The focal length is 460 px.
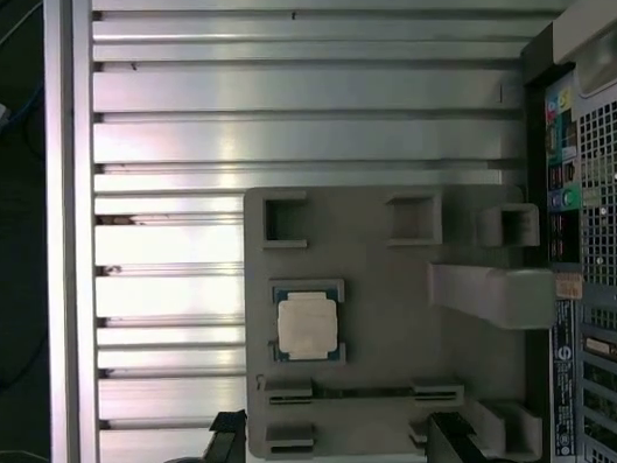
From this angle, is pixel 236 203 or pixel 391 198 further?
pixel 236 203

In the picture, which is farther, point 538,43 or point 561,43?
point 538,43

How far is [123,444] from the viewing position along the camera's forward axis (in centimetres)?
35.0

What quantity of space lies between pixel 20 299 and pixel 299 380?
1.073 metres

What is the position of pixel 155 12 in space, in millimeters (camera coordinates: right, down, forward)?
(-119, -170, 363)

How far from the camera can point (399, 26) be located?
0.368m

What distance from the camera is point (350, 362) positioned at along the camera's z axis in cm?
35.0

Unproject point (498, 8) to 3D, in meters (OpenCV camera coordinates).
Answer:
(0.151, -0.177, 0.370)

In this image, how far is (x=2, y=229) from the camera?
1149 mm

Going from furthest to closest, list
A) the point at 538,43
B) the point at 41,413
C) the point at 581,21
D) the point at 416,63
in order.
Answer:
1. the point at 41,413
2. the point at 416,63
3. the point at 538,43
4. the point at 581,21

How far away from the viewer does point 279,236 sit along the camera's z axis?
0.352 m

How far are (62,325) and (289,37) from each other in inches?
11.18

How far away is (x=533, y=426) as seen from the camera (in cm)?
31.8

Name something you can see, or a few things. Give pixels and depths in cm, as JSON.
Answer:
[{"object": "cpu", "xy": [307, 322], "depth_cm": 33.5}, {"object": "tray", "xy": [390, 345], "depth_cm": 35.1}]

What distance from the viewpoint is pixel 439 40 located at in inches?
14.50

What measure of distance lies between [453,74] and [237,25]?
0.569ft

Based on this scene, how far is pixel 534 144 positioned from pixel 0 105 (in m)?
1.248

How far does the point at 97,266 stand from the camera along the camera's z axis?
1.174 ft
